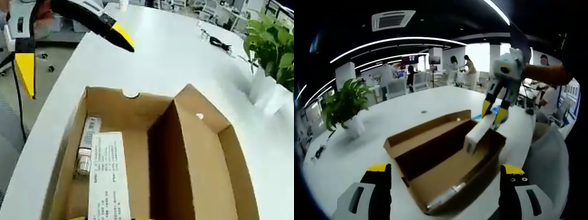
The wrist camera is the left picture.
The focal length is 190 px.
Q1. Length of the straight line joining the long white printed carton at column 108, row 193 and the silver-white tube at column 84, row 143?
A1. approx. 18.2 cm

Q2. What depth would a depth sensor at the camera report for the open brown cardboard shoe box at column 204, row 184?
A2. approx. 23.8 cm

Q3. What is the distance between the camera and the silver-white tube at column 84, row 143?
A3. approx. 28.9 cm

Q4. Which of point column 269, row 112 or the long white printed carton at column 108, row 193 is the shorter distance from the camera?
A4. the long white printed carton at column 108, row 193

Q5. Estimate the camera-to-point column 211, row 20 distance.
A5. approx. 497.8 cm

